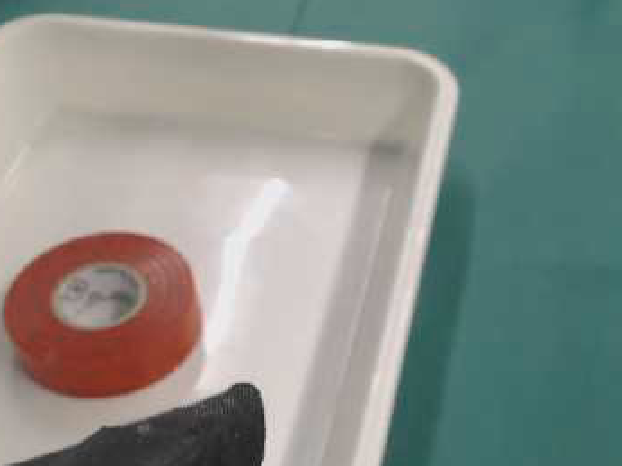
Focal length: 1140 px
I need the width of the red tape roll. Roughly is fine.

It's about 7 centimeters across.

